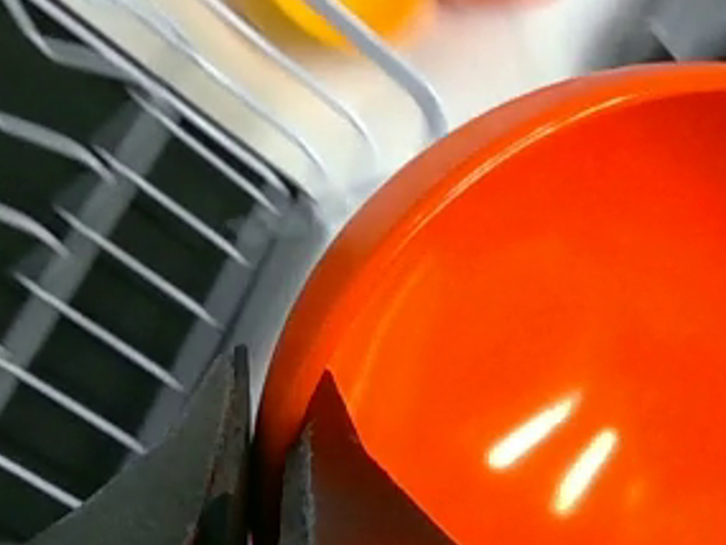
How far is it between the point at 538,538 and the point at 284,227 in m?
0.277

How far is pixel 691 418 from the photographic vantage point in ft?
0.589

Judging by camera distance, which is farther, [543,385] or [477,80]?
[477,80]

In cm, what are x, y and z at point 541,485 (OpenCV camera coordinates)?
(3.2, 3.8, 18.0)

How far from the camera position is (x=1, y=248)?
36.3 cm

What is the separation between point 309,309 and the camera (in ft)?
0.400

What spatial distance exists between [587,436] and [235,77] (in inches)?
14.23

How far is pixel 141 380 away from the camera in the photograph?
382 millimetres

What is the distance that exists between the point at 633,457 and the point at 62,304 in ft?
0.820

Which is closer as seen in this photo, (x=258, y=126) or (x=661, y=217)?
(x=661, y=217)

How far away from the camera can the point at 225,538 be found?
0.084m

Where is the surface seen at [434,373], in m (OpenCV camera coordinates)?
(0.012, 0.017, 0.172)

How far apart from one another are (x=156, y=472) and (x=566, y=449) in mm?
101

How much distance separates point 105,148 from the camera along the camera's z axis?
0.396 meters

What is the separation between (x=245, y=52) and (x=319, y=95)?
0.045m

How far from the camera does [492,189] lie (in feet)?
0.520

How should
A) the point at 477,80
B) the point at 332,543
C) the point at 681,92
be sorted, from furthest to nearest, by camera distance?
the point at 477,80 > the point at 681,92 > the point at 332,543

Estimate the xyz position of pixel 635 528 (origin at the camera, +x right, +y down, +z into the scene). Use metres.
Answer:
(0.048, 0.045, 0.179)

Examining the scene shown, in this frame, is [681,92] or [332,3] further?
[332,3]

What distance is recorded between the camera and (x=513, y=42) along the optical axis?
63.1 centimetres

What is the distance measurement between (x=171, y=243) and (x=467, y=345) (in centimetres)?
25.0

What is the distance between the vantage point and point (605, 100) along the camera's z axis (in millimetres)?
122

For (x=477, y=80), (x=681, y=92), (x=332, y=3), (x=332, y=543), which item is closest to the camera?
(x=332, y=543)
